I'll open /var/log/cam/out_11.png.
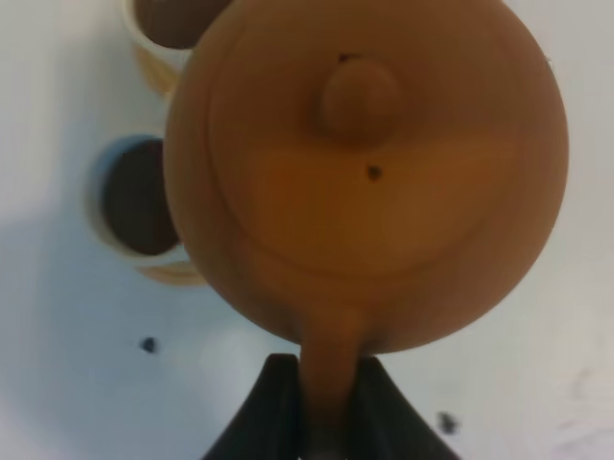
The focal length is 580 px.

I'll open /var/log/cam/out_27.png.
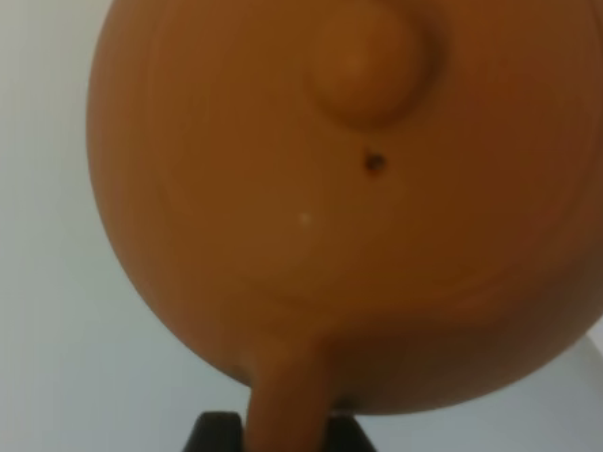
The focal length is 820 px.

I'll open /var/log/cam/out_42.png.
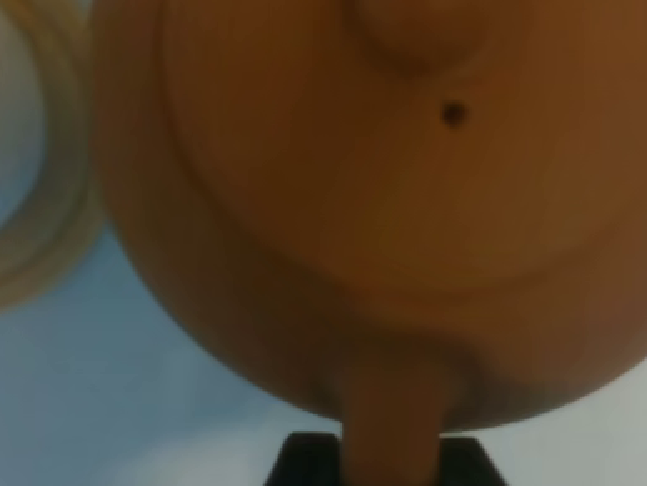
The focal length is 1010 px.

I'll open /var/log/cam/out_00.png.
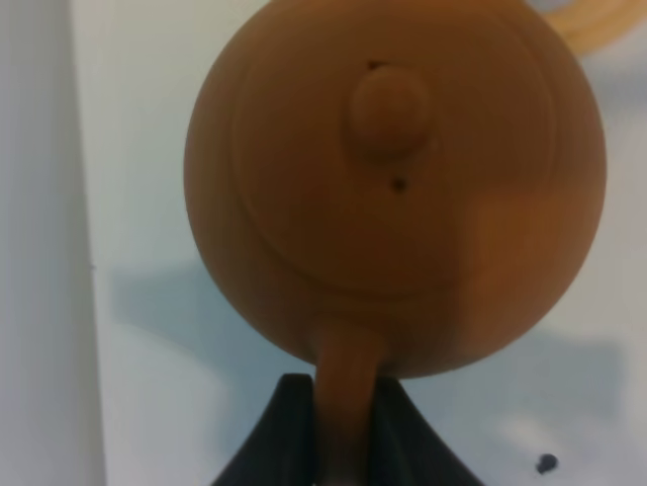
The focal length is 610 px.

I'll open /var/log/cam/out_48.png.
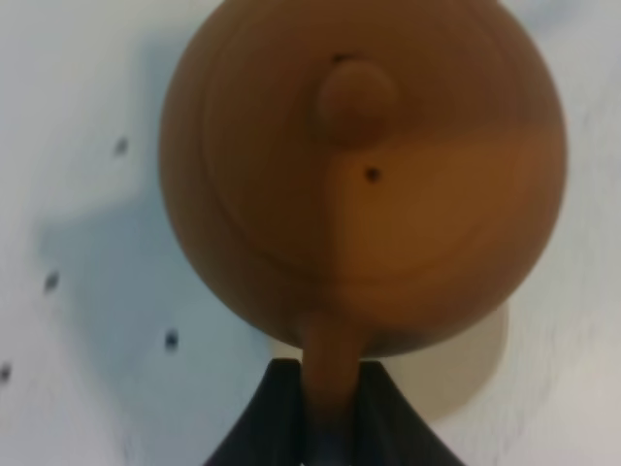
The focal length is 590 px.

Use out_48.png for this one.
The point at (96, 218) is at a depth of 299mm.
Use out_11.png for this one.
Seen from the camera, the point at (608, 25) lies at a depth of 257mm.
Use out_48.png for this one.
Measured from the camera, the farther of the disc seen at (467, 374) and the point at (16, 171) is the point at (16, 171).
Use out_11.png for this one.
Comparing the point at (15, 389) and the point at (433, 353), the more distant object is the point at (15, 389).
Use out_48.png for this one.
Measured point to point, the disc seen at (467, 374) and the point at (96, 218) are 193mm apart.
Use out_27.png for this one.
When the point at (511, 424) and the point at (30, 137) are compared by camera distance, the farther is the point at (511, 424).
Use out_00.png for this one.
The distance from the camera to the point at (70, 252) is 308mm.
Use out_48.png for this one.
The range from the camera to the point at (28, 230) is 304mm.
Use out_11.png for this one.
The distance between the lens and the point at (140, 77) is 316mm.
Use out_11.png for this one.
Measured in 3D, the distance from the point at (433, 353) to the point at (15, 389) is 225mm.
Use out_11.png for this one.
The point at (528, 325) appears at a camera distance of 255mm.
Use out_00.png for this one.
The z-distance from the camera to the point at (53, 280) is 306mm.
